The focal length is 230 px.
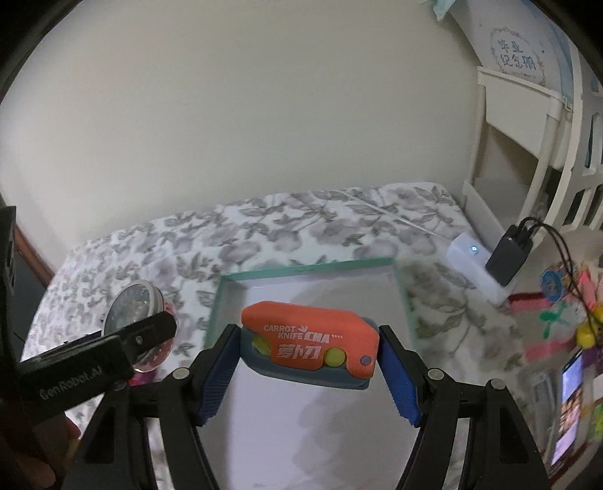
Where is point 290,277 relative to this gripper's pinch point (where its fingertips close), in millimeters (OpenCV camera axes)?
(-21, -21, 172)

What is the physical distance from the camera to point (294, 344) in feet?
0.343

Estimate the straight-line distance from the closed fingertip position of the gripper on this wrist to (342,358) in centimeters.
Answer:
3.3

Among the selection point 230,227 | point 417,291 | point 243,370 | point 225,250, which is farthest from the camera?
point 230,227

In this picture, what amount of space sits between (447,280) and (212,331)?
0.314m

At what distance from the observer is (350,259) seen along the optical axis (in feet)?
1.066

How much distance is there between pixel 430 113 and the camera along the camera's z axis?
0.328m

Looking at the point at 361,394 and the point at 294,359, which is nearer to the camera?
the point at 294,359

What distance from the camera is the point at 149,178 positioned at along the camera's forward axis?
0.445 metres

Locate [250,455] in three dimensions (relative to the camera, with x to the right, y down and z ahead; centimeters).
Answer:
(-5.7, 19.6, 17.5)

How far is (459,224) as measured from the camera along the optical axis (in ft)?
1.104

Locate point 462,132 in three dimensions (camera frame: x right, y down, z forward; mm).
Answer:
(326, -277, 341)

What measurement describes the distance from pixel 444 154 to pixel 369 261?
331 mm

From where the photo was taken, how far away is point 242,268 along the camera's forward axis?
0.344 metres

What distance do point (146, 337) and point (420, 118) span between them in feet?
1.662

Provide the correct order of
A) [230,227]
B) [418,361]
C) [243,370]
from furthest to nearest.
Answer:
[230,227]
[243,370]
[418,361]

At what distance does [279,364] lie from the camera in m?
0.105

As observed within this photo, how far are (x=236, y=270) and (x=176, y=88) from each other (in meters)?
0.386

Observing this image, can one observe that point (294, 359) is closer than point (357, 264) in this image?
Yes

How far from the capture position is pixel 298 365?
103mm

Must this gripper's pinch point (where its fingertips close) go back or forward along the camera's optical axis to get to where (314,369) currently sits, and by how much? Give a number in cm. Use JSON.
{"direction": "back", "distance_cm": 2.7}

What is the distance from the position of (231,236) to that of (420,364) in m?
0.379

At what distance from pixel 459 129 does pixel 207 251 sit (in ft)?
1.815

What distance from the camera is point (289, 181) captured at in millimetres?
454

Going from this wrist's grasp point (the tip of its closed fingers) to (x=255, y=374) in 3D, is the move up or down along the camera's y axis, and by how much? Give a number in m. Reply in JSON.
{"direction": "down", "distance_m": 0.086}

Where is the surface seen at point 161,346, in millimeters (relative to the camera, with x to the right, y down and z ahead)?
(-98, 55, 128)

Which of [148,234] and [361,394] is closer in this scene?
[361,394]
